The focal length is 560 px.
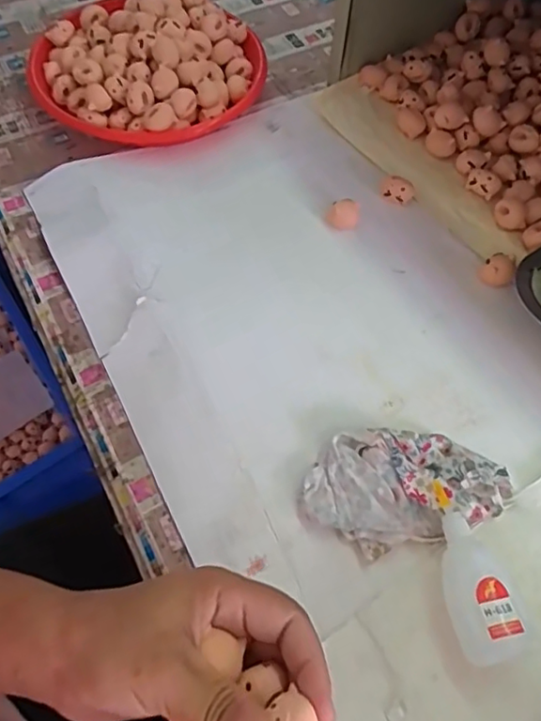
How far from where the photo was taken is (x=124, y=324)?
0.439 meters

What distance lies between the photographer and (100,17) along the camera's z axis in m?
0.553

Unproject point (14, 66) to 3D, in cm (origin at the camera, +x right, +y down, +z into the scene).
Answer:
(-28.2, -32.5, 59.0)

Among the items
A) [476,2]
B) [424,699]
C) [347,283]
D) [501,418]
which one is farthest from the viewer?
[476,2]

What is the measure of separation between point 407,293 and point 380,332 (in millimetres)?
46

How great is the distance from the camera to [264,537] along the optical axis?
1.246ft

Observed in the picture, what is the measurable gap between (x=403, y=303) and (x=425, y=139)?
183 millimetres

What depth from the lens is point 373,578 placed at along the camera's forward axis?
14.73 inches

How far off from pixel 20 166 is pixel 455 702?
54.2 cm

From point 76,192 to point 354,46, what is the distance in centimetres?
31.2

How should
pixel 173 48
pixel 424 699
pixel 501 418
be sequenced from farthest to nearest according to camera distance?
pixel 173 48
pixel 501 418
pixel 424 699

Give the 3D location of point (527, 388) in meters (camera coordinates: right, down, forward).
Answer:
(0.197, 0.020, 0.435)

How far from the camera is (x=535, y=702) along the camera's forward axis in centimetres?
34.3

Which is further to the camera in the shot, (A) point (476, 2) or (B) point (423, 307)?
(A) point (476, 2)

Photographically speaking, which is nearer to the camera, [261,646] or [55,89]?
[261,646]

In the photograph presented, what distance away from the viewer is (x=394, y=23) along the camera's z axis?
556 mm

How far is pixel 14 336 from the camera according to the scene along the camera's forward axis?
40.38 inches

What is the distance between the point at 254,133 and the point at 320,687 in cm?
47.0

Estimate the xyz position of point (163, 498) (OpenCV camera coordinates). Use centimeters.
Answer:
(-7.1, 9.0, 39.0)

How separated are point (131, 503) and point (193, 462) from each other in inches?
1.89

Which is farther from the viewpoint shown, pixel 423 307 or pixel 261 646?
pixel 423 307

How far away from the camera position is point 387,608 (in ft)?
1.204

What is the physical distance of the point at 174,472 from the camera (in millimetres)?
398
